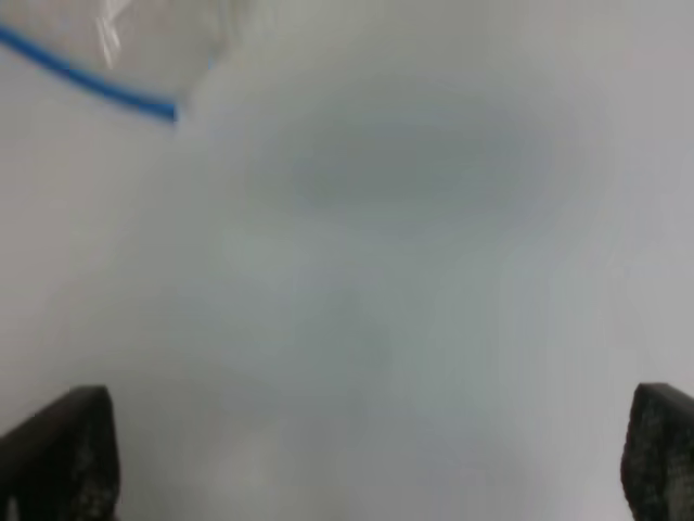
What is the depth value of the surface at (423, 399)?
As far as I can tell, the surface at (423, 399) is 33.7 cm from the camera.
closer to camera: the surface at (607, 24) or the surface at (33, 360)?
The nearer to the camera, of the surface at (607, 24) and the surface at (33, 360), is the surface at (33, 360).
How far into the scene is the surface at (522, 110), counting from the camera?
The surface at (522, 110) appears at a camera distance of 39.3 cm.
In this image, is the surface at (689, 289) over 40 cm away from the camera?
no
